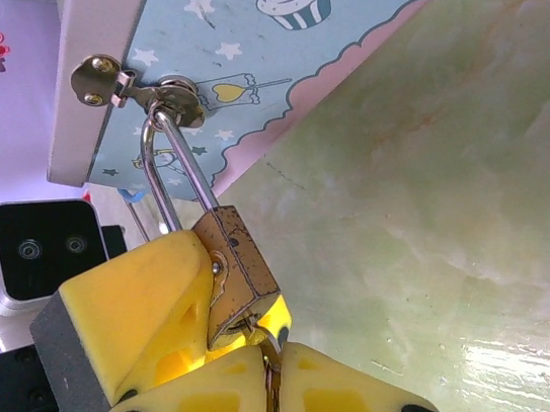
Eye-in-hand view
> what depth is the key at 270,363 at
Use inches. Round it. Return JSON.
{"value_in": 3}
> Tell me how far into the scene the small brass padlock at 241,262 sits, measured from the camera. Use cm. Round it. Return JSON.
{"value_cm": 9}
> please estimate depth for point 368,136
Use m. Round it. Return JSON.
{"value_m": 0.16}
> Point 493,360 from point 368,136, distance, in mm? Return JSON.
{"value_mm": 93}
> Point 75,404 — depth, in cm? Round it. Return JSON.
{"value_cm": 10}
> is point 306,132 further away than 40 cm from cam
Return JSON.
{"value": false}
